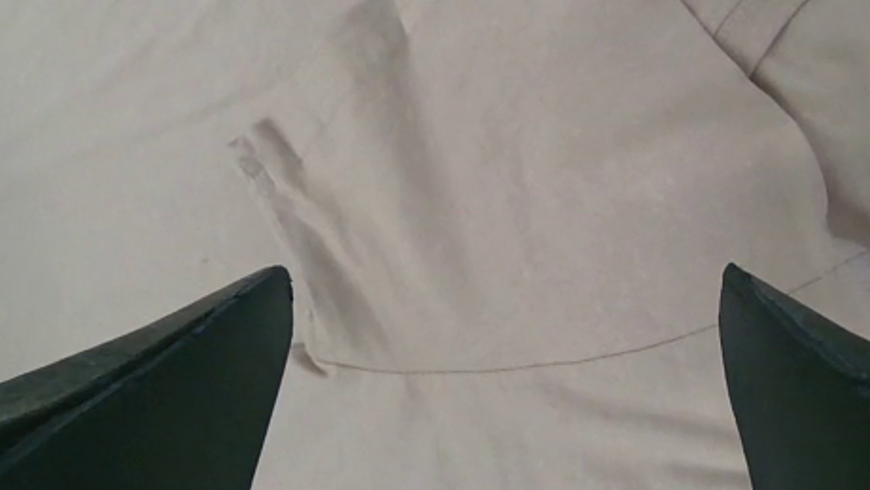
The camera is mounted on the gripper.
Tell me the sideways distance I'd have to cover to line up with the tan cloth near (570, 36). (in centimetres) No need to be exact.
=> right 2
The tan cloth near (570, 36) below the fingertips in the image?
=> no
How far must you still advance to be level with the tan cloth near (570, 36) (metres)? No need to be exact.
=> 0.13
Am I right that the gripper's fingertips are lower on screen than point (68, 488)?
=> no
